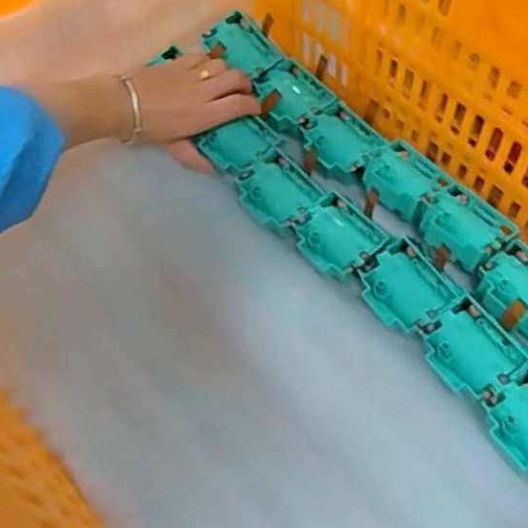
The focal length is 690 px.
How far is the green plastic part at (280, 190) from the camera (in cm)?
66.5
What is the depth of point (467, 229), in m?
0.612
